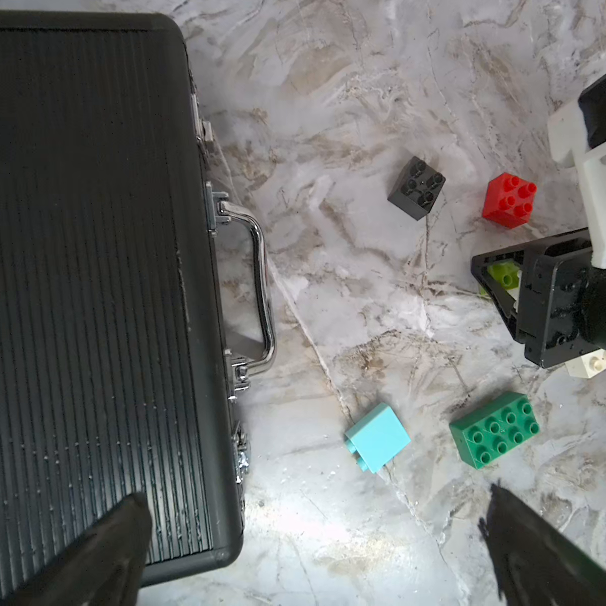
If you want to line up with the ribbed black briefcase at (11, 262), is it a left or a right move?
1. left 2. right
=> 1
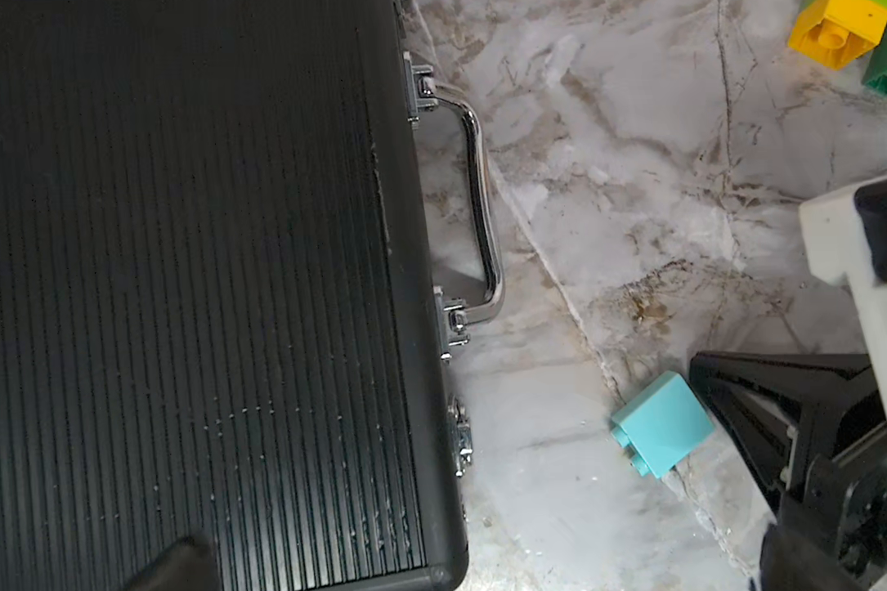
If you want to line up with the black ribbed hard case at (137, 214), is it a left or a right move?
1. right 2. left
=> 2
